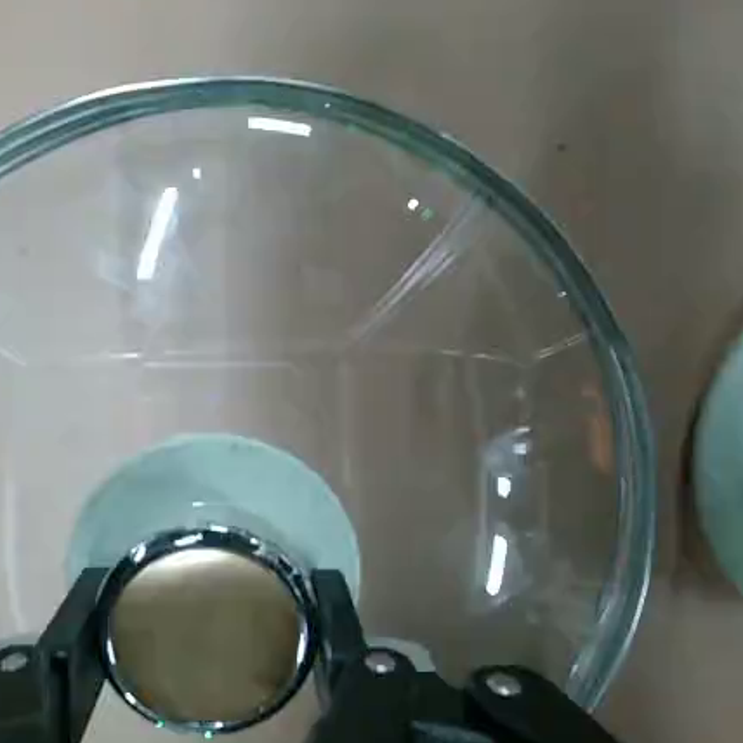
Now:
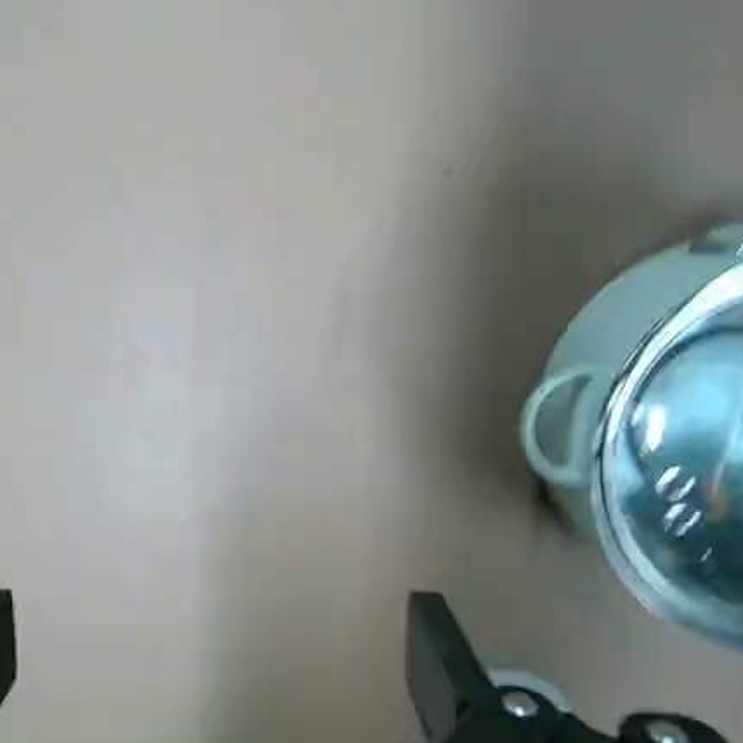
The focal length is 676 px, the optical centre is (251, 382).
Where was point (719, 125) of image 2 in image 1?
out of view
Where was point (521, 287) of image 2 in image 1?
[660, 296]
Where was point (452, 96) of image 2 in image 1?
[567, 42]
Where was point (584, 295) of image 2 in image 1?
[738, 302]
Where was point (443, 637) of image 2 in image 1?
on the gripper
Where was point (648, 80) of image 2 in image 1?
out of view
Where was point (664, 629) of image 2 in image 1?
out of view
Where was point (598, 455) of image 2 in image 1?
out of view
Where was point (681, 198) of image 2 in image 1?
out of view
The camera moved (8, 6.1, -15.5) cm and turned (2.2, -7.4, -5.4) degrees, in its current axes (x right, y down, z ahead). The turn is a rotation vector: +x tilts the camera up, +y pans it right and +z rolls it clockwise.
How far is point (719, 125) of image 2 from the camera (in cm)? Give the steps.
Same point in image 1: out of view, so can't triangulate
Estimated depth ≈ 46.3 cm
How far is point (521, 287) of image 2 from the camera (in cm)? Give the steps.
Same point in image 1: (660, 296)
Lens distortion: small
With the camera's turn undone = (660, 296) rotated by (-2.2, 7.4, 5.4) degrees = (794, 362)
Parallax in x = 794 - 521 = 273 px
Pixels from centre = 794 - 251 = 543 px
Depth = (focal length * move right - pixels from centre * move ahead) / parallax = (676 * 8 - 543 * (-15.5)) / 273 = (5408 - (-8416.5)) / 273 = 13824.5 / 273 = 50.6 cm
